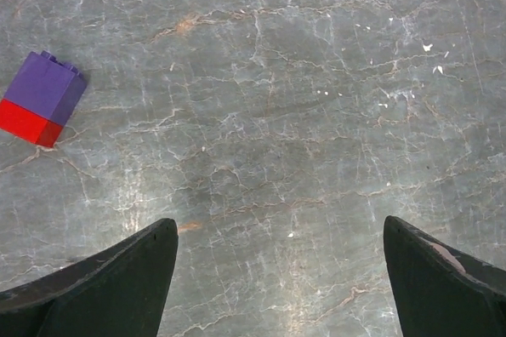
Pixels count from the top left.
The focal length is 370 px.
- What is the length of the purple-and-red block located at (48, 86) at its widest or tallest, whichever is longer? Reply in plain English.
- It comes to about 0.058m.
- How far from the camera would you say the purple-and-red block located at (48, 86) is? Reply in plain English.
- 0.253m from the camera.
- How far does the camera sit from the red block located at (13, 117)? Reply in plain English.
- Around 0.248m.
